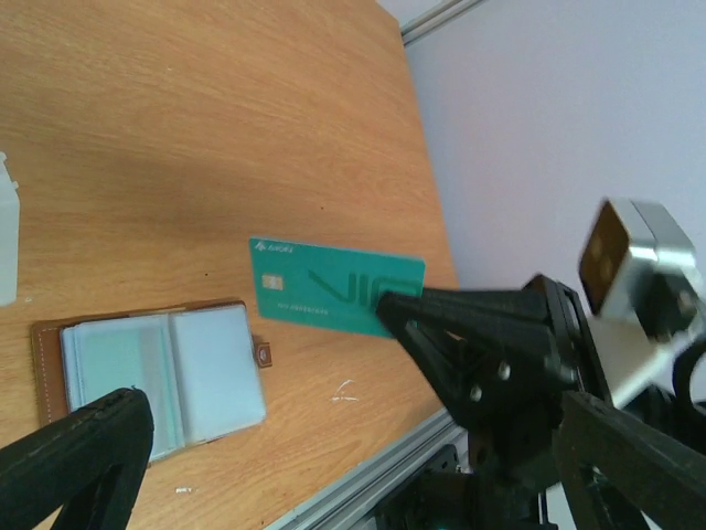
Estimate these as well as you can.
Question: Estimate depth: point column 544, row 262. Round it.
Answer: 72 cm

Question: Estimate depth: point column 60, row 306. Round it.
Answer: 27 cm

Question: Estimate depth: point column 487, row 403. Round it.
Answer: 21 cm

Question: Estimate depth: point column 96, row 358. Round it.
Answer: 27 cm

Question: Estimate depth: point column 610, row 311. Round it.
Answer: 18 cm

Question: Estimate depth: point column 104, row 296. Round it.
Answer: 29 cm

